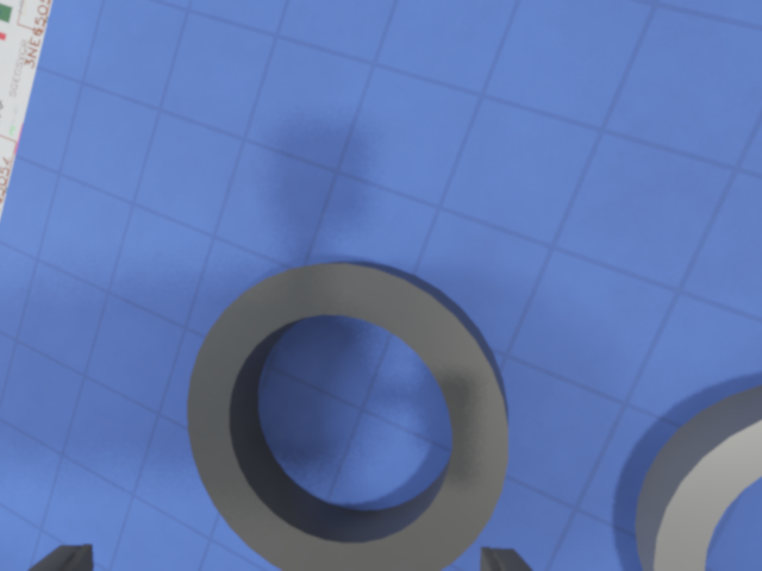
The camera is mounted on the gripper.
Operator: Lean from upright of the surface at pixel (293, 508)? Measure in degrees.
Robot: Roughly 0 deg.
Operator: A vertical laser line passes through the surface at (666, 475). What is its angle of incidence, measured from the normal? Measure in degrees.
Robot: Roughly 90 deg.
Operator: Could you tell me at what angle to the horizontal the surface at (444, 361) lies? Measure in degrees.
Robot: Roughly 0 deg.
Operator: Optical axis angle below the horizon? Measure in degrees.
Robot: Roughly 77 deg.
